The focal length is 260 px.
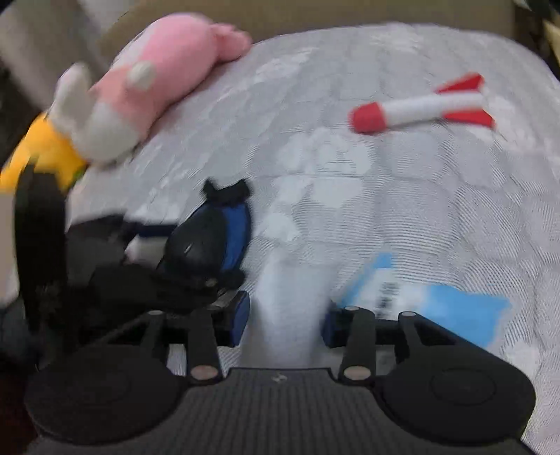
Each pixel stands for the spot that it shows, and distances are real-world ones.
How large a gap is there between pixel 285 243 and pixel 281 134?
0.15 meters

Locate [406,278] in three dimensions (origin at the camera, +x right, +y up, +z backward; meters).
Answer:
(0.089, -0.029, -0.169)

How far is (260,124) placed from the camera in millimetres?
325

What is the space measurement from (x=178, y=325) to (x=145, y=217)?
10.40 inches

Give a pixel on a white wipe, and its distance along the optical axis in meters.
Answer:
(284,300), 0.192 meters

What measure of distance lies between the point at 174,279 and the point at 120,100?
374 mm

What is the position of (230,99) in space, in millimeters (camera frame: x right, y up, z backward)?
(-89, 242, -401)

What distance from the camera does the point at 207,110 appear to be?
1.343 ft

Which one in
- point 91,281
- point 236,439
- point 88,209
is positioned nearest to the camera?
point 236,439

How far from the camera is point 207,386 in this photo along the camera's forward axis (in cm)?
5.1

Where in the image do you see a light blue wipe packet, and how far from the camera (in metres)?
(431, 298), 0.155 metres

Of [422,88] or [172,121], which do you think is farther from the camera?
[172,121]

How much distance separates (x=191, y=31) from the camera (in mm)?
367

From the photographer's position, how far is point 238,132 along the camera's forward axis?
33.3 centimetres

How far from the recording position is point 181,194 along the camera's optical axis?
0.30 m

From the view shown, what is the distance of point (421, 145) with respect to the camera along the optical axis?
0.22m

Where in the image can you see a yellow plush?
[39,154]

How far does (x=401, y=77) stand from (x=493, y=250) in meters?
0.28

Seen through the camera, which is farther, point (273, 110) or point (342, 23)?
point (342, 23)

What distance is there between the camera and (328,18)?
1.570ft
